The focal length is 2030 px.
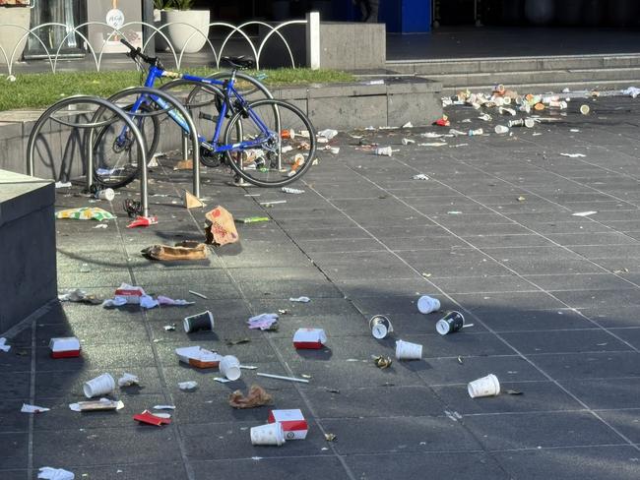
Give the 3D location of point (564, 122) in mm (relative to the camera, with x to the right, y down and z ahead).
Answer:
(2815, -1354, 23351)

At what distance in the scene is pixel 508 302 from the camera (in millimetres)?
10568

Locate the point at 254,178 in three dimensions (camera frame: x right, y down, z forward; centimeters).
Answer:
(-53, -50, 1638)

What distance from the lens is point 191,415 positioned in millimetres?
7836

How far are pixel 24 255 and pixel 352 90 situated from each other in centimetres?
1266

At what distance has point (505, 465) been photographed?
7.02 meters

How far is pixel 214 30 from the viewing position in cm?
4521

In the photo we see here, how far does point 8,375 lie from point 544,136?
13492 mm

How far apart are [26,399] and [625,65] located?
23006 millimetres

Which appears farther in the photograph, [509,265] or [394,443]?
[509,265]

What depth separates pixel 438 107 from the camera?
913 inches

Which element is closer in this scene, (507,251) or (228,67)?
(507,251)

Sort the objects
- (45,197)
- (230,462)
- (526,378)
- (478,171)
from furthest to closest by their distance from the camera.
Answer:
(478,171)
(45,197)
(526,378)
(230,462)

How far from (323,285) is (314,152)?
19.1ft

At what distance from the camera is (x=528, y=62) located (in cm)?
2917

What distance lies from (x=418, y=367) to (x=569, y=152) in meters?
10.8

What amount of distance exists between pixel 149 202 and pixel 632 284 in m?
5.03

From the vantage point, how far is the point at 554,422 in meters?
7.74

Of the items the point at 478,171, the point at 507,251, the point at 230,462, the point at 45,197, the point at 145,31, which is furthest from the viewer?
the point at 145,31

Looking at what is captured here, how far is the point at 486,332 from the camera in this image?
31.7 ft

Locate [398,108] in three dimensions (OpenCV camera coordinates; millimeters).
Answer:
(876, -1472, 22726)

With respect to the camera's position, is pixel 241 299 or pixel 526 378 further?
pixel 241 299

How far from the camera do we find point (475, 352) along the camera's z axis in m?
9.19
